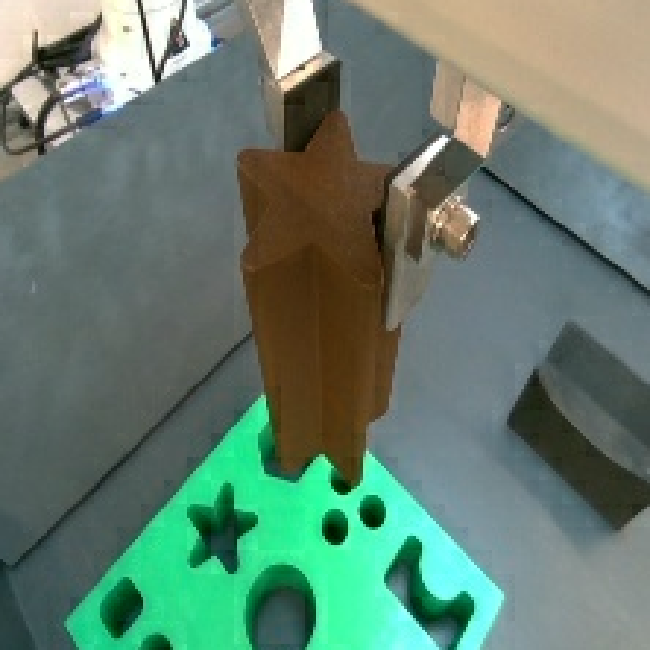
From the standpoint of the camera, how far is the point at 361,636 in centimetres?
32.4

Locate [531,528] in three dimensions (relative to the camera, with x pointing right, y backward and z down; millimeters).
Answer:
(187, -412, 139)

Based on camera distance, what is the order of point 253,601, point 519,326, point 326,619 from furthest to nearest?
point 519,326 > point 253,601 > point 326,619

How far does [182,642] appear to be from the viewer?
1.047 feet

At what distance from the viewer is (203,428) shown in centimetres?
45.2

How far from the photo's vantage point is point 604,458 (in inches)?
15.26

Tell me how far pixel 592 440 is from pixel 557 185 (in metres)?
0.331

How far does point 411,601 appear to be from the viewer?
1.231ft

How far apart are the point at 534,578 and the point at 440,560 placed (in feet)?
0.341

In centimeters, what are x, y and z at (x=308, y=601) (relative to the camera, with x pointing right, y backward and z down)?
(-1.3, -36.5, 16.8)

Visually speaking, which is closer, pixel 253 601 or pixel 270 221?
pixel 270 221

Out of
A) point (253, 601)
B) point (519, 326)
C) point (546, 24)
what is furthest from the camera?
point (519, 326)

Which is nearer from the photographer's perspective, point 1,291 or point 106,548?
point 1,291

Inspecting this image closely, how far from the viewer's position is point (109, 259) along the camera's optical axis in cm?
41.6

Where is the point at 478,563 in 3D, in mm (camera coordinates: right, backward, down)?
(134, -396, 157)

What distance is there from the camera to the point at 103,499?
41.7 centimetres

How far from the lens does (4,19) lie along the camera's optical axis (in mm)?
698

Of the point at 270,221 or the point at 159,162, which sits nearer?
the point at 270,221

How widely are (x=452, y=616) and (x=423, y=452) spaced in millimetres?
116

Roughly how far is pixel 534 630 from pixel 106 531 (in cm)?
37.3

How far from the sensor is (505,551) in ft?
1.317

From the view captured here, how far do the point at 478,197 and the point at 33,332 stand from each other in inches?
20.80
